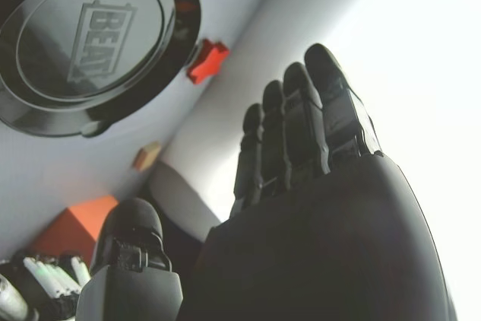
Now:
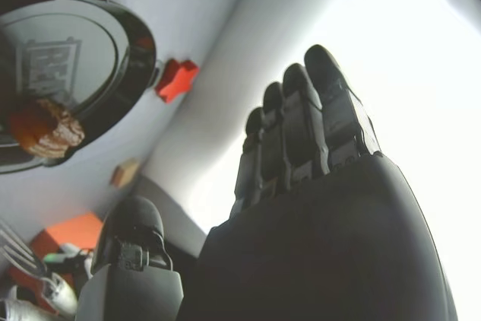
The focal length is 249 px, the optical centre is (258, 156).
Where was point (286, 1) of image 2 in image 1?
out of view
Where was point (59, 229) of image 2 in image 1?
[82, 208]
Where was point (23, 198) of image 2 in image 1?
[55, 172]
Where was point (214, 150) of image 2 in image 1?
[235, 136]
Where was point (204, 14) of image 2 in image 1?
out of view
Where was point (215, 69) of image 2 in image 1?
[242, 54]
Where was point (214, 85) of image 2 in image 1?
[240, 70]
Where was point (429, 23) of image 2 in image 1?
[461, 11]
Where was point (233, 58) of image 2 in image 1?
[261, 43]
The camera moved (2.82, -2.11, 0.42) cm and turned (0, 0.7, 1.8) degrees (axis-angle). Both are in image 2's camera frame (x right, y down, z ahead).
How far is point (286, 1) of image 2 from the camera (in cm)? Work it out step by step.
Same point in image 1: out of view, so can't triangulate
Depth by eye ≈ 27.5 cm
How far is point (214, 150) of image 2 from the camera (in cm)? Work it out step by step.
Same point in image 1: (235, 136)
Lens distortion: small
Corrected for the turn = (235, 136) rotated by (0, -0.7, -1.8) degrees = (231, 137)
Parallax in x = 231 − 214 = 17 px
Pixels from centre = 231 − 258 = -27 px
Depth = (focal length × move right − pixels from centre × move ahead) ÷ parallax = (249 × 2.82 − (-27) × 0.42) ÷ 17 = (702.18 − (-11.34)) ÷ 17 = 713.52 ÷ 17 = 42.0 cm
